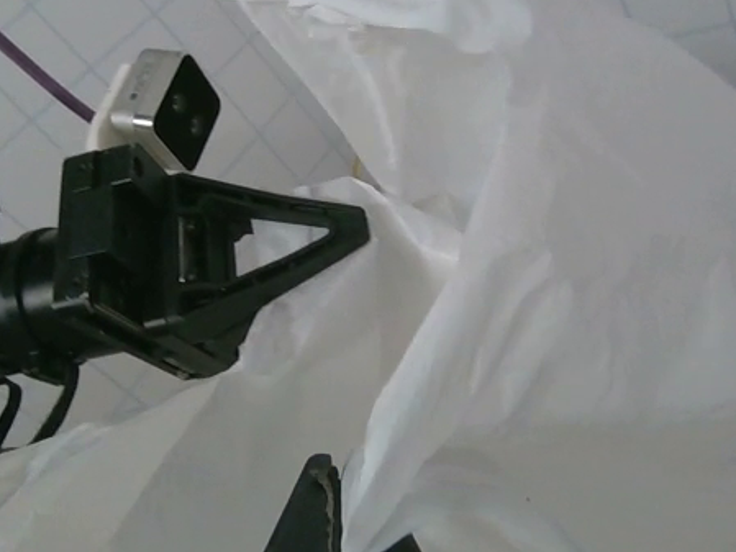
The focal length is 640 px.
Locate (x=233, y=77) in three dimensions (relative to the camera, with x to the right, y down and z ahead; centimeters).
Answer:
(-15.0, -22.1, 70.1)

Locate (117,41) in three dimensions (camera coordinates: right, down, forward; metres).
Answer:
(-0.250, -0.233, 0.615)

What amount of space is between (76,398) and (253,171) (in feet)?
1.005

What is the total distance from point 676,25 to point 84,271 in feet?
1.765

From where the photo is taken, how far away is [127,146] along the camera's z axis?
22.5 centimetres

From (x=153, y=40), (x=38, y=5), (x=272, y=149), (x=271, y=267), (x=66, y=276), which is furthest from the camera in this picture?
(x=272, y=149)

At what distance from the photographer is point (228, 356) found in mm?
257

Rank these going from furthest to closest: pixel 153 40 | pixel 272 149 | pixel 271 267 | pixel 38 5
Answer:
pixel 272 149, pixel 153 40, pixel 38 5, pixel 271 267

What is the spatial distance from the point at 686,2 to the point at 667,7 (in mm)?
15

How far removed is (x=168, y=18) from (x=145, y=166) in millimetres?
490

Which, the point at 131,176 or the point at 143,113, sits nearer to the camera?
the point at 131,176

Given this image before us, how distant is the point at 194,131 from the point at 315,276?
0.318 feet

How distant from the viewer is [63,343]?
0.788ft

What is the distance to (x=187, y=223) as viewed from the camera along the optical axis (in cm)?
24.4

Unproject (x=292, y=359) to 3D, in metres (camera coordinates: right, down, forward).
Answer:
(-0.028, 0.031, 0.241)

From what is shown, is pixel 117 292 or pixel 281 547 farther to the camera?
pixel 117 292

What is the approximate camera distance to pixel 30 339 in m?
0.236

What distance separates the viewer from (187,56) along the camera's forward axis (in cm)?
26.6

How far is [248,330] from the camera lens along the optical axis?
244 millimetres

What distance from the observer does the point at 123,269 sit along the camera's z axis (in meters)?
0.219

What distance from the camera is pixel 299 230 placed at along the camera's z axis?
0.829ft

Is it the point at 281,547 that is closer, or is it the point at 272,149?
the point at 281,547

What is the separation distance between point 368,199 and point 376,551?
19.5 cm
